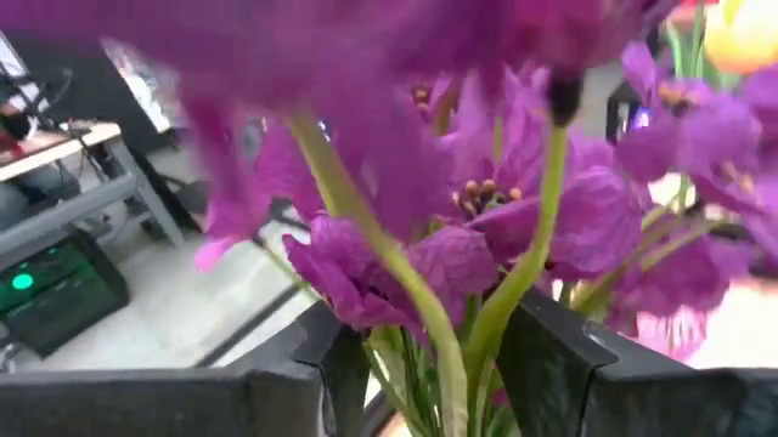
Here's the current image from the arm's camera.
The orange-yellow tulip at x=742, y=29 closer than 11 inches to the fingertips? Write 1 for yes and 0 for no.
1

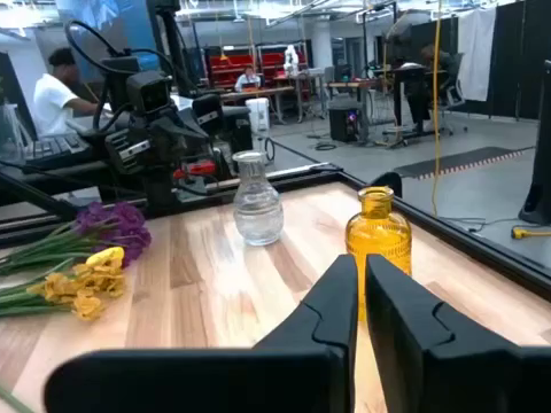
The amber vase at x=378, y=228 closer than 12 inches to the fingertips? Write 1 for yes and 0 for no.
1

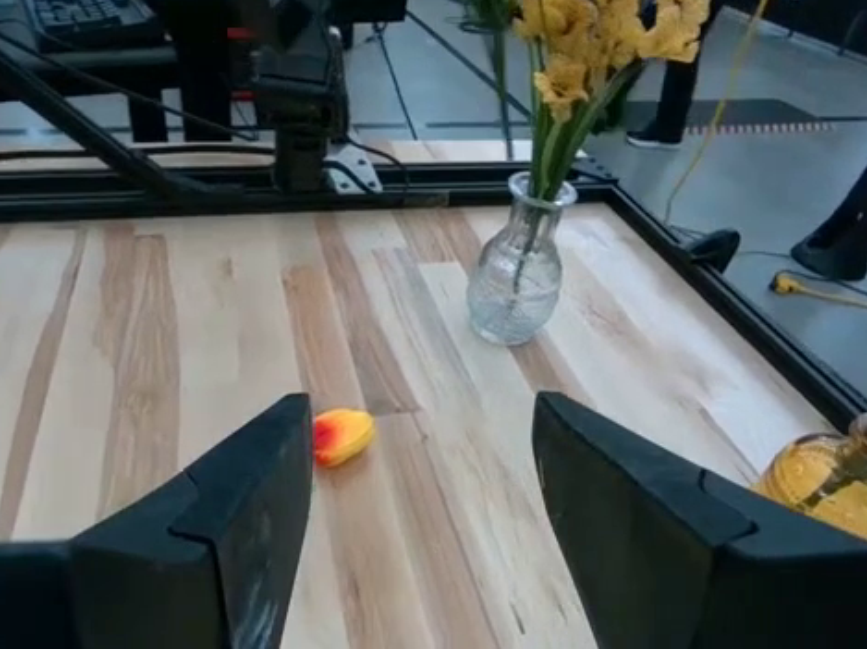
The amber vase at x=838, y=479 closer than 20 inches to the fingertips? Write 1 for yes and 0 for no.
1

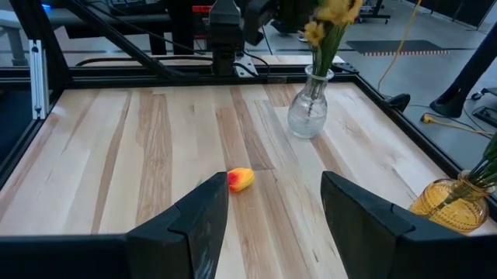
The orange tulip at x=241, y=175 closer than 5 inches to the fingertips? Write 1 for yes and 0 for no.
0

